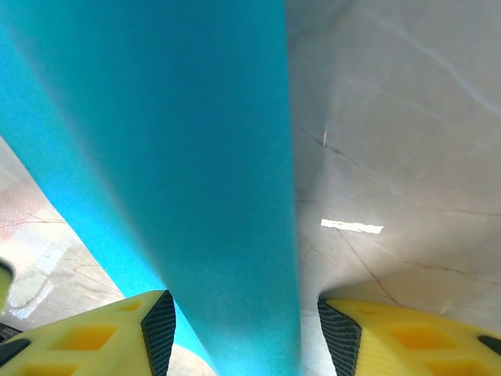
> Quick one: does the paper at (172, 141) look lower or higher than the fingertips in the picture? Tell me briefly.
In the picture, the paper at (172, 141) appears higher than the fingertips.
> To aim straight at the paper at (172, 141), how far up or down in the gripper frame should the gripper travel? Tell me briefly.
Estimate: 55 millimeters up.
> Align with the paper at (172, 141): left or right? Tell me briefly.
Hmm, left.
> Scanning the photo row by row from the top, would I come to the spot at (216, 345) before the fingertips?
No.
